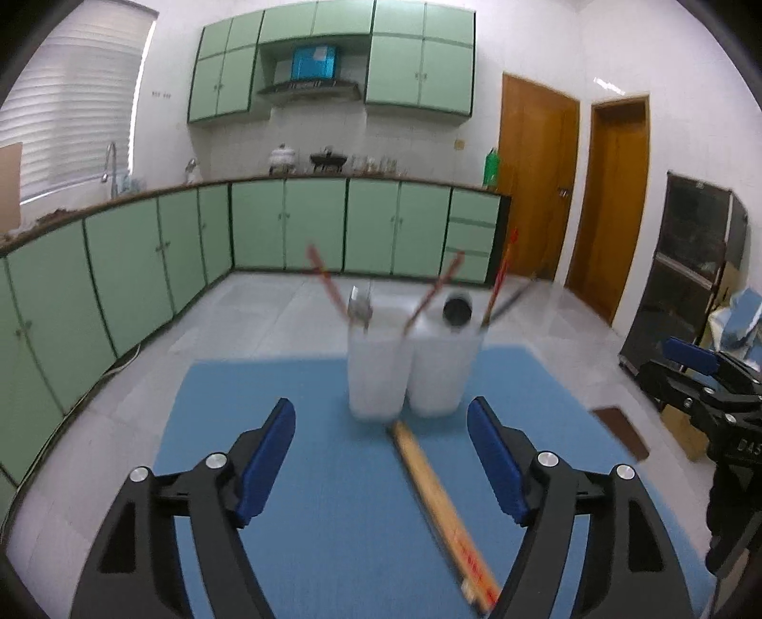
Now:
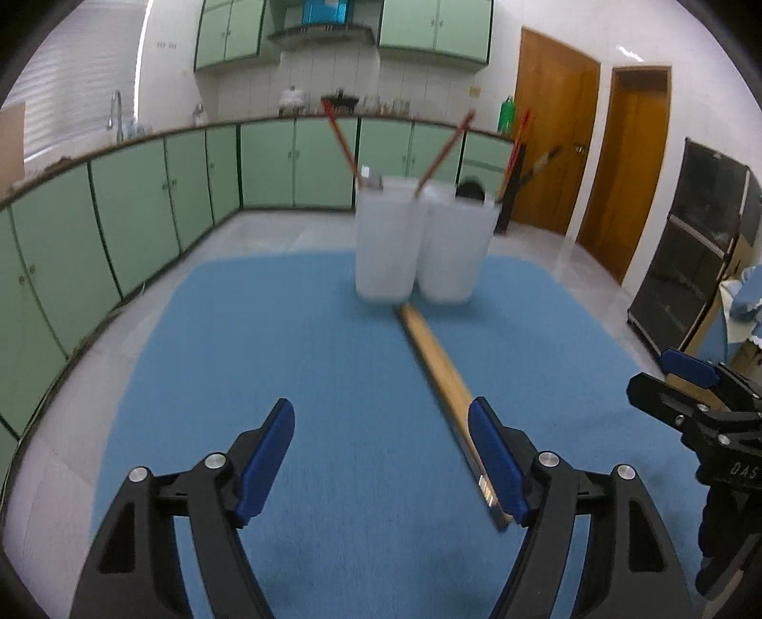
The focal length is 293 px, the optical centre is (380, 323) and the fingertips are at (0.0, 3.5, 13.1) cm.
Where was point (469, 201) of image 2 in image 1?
[456, 329]
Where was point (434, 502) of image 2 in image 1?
[424, 605]
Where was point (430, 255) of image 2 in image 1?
[420, 376]
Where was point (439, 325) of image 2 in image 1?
[429, 441]
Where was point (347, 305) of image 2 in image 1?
[343, 425]
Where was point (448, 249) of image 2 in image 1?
[436, 372]
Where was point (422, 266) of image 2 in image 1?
[412, 385]
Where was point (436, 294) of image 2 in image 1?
[425, 406]
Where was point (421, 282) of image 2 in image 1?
[411, 397]
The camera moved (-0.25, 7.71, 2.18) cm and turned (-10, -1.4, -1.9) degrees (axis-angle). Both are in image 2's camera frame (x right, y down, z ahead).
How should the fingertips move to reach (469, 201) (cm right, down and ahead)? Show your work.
Match in image 1: (456, 329)
Lens distortion: too large to triangulate
Depth ≈ 30.4 cm
Right of the camera ≈ 10.2 cm
Down from the camera ≈ -14.1 cm
From the fingertips = (right, down, depth) − fingertips = (10.2, -14.1, 30.4) − (0.0, 3.5, 13.1) = (10.2, -17.6, 17.3) cm
Would the fingertips close on that exact spot? no
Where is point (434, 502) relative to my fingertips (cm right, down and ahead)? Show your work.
Match in image 1: (424, 605)
Lens distortion: too large to triangulate
Depth ≈ 16.0 cm
Right of the camera ≈ 3.5 cm
Down from the camera ≈ 11.4 cm
From the fingertips = (right, down, depth) − fingertips = (3.5, 11.4, 16.0) − (0.0, 3.5, 13.1) = (3.5, 7.9, 2.9) cm
Would the fingertips close on that exact spot? no
